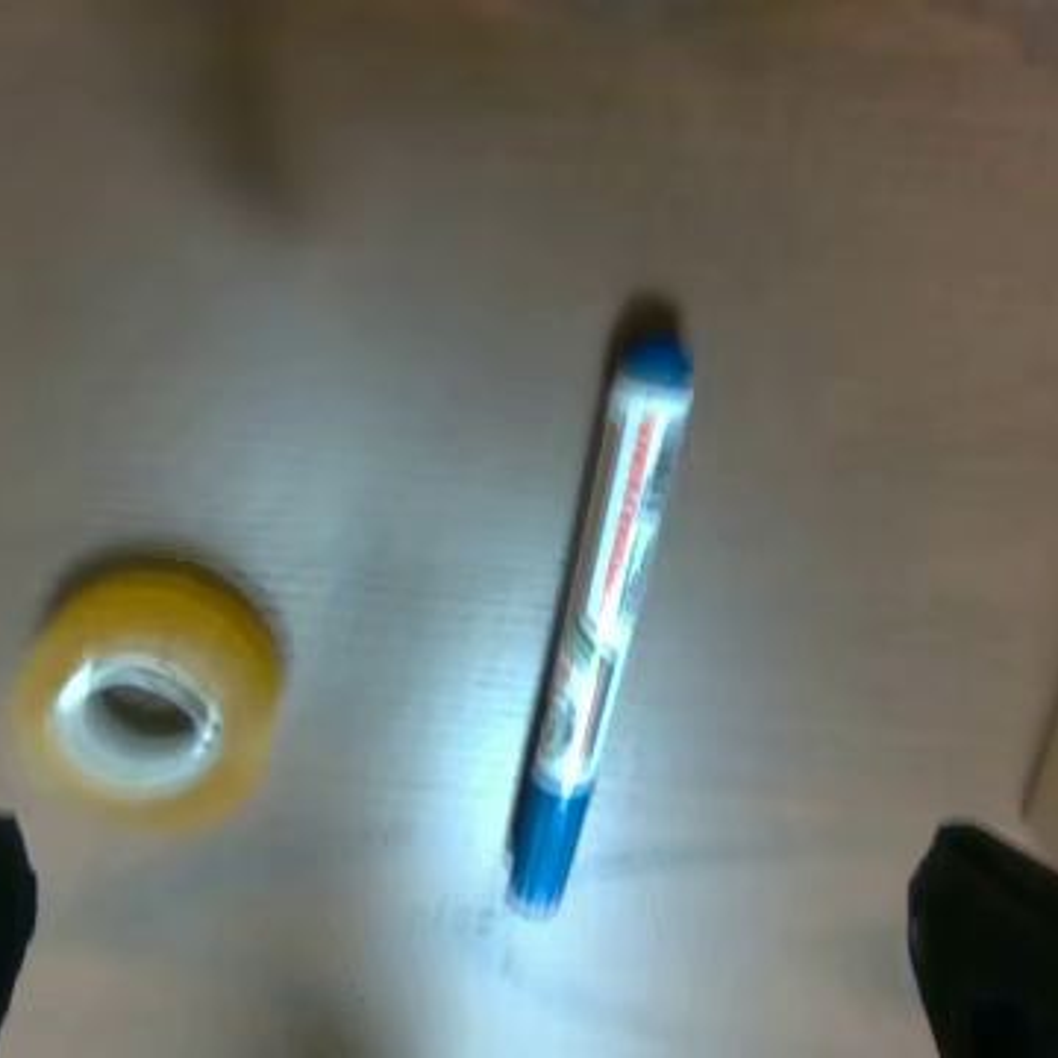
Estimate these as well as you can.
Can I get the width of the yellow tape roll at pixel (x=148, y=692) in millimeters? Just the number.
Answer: 54
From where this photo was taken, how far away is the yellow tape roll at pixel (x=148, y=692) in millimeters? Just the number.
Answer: 212
